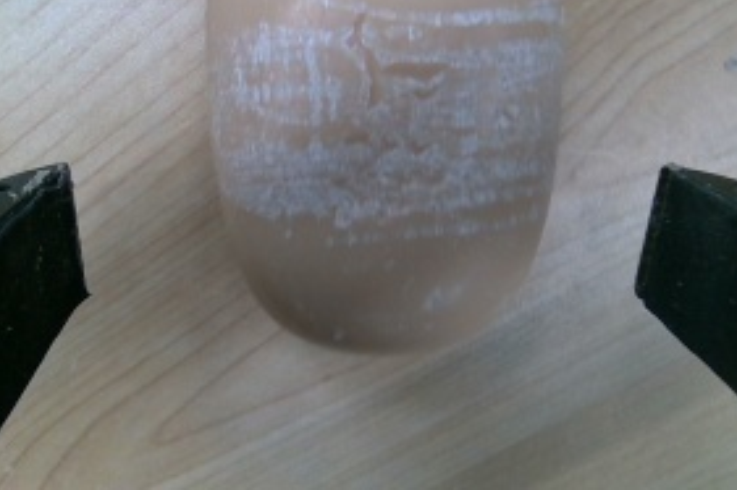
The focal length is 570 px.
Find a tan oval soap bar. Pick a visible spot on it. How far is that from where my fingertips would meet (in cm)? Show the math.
Where the fingertips would meet: at (347, 213), depth: about 11.4 cm
Tan oval soap bar: at (386, 11), depth: about 7.9 cm
Ahead = object depth - fingertip depth = 7.9 - 11.4 = -3.5 cm
Right of the fingertips: about 0.3 cm
Down from the fingertips: about -3.0 cm
Distance = sqrt(ahead^2 + right^2 + down^2) = sqrt((-3.5)^2 + 0.3^2 + (-3.0)^2) = 4.6 cm
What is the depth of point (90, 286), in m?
0.12
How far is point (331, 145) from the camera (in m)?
0.08
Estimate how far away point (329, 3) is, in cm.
8.0
